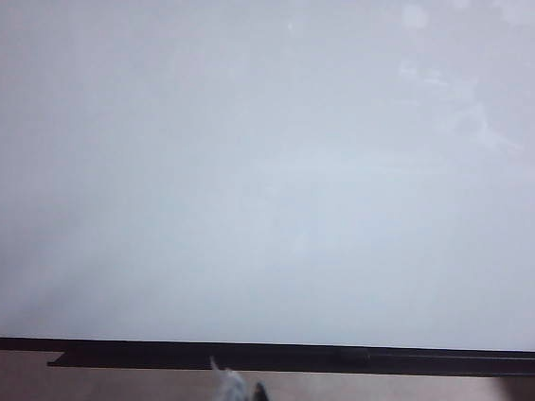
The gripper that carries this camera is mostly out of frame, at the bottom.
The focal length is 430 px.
How far to go forward till I'm level with the whiteboard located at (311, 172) (mm)? Answer in JSON.

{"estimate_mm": 314}

Sideways distance, fingertips to the whiteboard (mm)? Answer in JSON. Count right as positive.

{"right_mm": 28}

